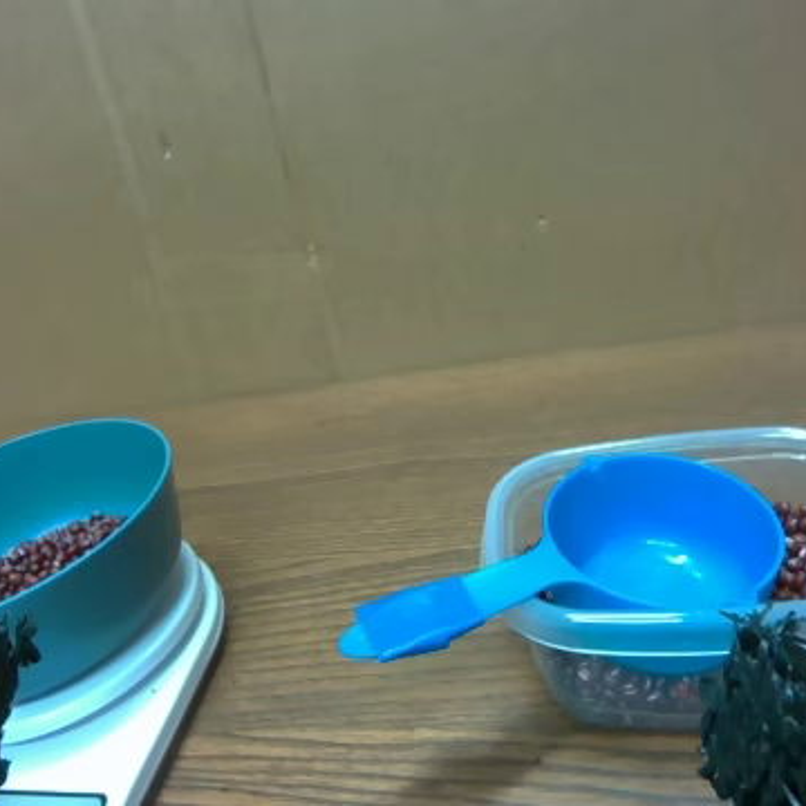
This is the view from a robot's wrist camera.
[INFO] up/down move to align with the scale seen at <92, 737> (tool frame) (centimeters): 19.1 down
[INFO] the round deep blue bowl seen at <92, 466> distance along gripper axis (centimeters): 29.3
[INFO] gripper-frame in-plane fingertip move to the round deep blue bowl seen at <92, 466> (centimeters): 16.4 to the left, 13.9 down
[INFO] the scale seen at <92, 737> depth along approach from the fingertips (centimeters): 15.0
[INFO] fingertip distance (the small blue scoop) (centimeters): 25.8
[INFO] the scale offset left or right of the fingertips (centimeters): 12.2 to the left
